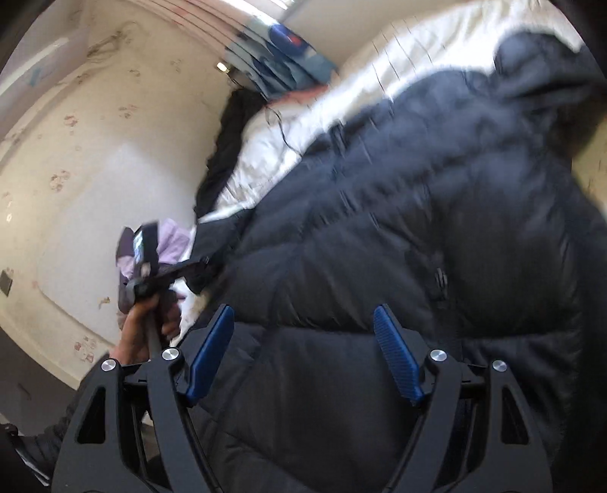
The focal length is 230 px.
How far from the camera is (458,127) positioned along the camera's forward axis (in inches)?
6.85

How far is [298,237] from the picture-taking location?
0.285 metres

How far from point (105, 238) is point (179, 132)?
2.276 feet

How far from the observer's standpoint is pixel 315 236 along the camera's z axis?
0.835ft

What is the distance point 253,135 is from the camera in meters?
0.892

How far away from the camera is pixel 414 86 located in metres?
0.251

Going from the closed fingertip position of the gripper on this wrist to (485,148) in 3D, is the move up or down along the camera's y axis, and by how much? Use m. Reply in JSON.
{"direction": "up", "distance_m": 0.123}

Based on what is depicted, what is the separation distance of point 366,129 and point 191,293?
57.4 cm

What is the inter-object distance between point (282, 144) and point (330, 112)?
24.7 centimetres

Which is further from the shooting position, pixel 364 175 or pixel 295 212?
pixel 295 212

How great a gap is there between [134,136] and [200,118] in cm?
42.1

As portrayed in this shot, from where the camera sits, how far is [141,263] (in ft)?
1.029

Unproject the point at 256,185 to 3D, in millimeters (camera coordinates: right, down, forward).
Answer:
(-169, -238, 827)

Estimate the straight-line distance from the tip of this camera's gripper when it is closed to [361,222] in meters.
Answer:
0.115

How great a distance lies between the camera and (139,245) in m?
0.330

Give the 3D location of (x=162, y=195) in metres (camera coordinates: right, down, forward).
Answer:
(-0.675, -0.268, 0.967)

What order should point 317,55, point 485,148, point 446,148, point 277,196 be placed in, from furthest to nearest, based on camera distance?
point 317,55 > point 277,196 > point 446,148 > point 485,148

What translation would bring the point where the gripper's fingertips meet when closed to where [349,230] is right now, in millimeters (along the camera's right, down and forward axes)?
(43, -55, 87)

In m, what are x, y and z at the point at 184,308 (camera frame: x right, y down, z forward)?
(-0.324, 0.157, 0.571)

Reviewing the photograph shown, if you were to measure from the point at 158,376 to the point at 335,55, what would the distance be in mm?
1158

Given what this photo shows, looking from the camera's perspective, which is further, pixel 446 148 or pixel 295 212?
pixel 295 212

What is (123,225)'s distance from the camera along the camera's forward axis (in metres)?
0.824

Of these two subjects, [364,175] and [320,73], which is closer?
[364,175]

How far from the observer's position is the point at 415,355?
7.3 centimetres

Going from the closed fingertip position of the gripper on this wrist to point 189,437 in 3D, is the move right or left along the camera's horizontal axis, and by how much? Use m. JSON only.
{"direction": "left", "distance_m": 0.030}

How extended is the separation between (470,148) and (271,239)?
0.905 ft

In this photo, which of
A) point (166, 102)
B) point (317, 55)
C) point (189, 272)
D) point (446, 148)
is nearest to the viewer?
point (446, 148)
